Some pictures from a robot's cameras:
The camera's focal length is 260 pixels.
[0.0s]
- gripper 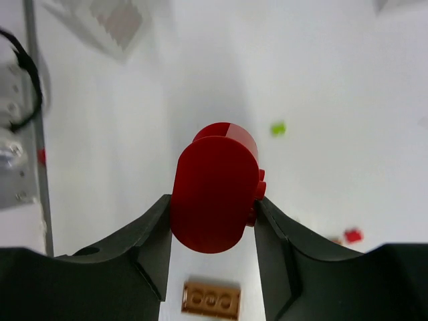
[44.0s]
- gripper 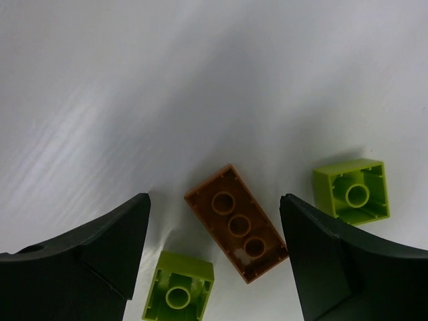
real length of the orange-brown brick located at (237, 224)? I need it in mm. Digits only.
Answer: 63
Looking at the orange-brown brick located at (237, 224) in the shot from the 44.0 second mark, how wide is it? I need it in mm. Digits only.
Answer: 31
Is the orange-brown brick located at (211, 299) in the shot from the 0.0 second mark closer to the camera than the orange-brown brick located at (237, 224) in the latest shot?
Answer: no
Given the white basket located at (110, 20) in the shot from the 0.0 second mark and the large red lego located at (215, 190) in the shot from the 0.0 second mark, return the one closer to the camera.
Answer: large red lego
